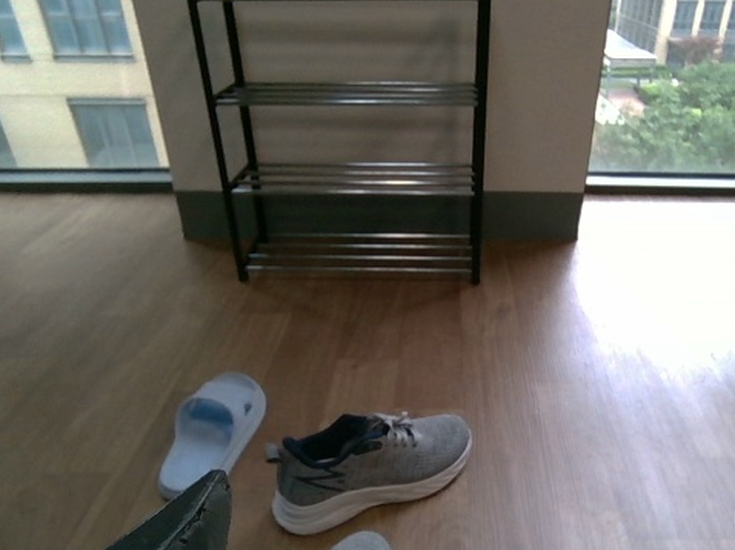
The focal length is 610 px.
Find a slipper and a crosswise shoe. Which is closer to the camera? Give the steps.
Slipper: at (217, 418), depth: about 80.0 cm
Crosswise shoe: at (365, 463), depth: about 69.9 cm
Depths: 69.9 < 80.0
Answer: crosswise shoe
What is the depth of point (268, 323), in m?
1.091
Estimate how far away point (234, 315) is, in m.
1.111
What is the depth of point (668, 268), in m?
1.274
